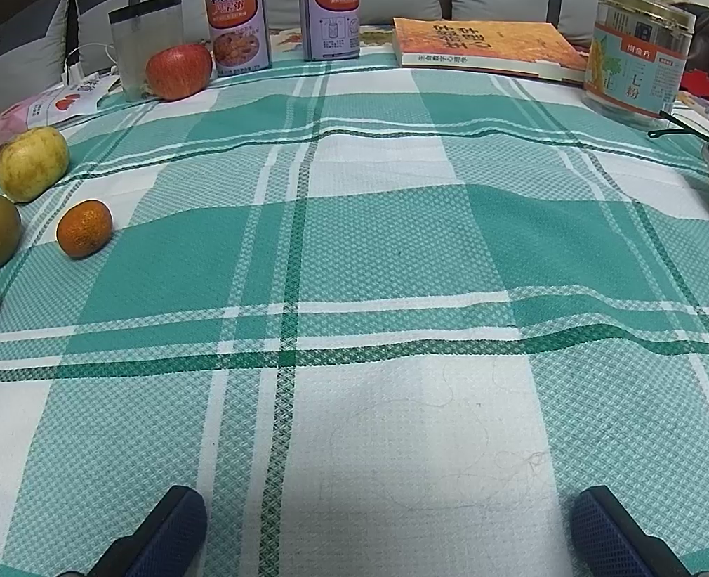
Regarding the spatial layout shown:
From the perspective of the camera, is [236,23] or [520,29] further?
[520,29]

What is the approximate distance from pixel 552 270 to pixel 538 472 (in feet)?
0.289

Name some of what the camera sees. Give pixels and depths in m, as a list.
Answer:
- round tin (641, 55): 0.266 m
- book (486, 44): 0.398 m

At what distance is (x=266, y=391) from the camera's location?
131 millimetres

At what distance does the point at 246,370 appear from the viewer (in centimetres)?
13.8

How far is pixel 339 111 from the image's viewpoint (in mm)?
302

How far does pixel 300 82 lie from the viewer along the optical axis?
37.1cm

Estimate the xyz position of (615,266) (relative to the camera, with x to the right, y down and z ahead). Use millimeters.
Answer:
(113, -14, 166)

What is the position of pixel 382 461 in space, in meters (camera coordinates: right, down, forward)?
(0.007, 0.047, 0.112)

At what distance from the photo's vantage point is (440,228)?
187mm

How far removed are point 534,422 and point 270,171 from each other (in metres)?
0.190

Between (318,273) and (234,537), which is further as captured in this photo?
(318,273)

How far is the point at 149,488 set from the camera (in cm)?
10.8

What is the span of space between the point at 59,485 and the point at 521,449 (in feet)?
0.489

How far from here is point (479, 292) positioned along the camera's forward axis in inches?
6.18

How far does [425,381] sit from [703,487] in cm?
10.0

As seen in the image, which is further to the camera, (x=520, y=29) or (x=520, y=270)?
(x=520, y=29)

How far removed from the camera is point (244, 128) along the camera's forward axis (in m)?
0.295
